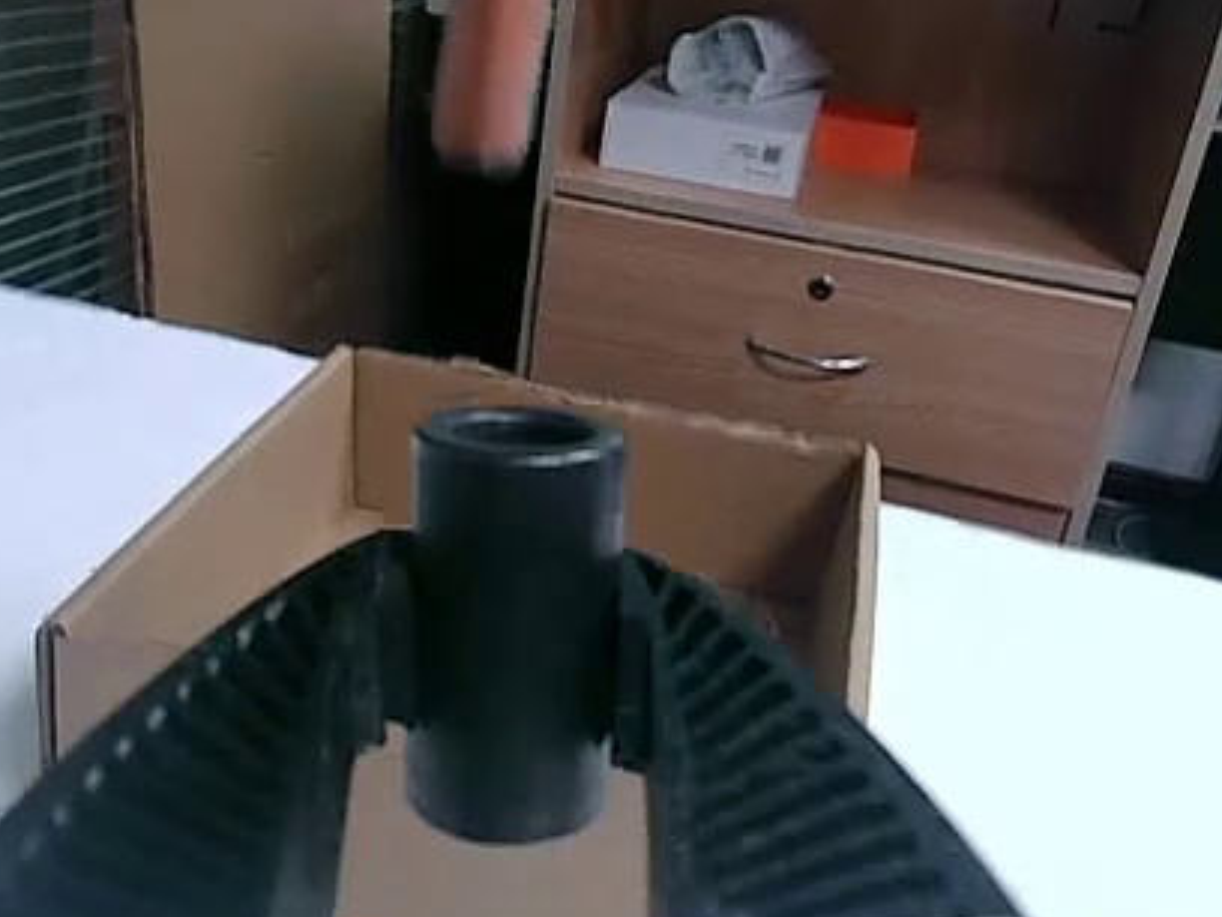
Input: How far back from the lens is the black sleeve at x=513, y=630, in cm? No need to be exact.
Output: 12 cm.
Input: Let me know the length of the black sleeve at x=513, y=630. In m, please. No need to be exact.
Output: 0.04 m.
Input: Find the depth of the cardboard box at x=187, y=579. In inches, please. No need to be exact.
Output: 11 in.
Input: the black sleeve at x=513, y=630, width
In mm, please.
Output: 18 mm.
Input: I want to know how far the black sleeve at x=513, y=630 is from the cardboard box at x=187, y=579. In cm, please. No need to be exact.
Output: 18 cm.
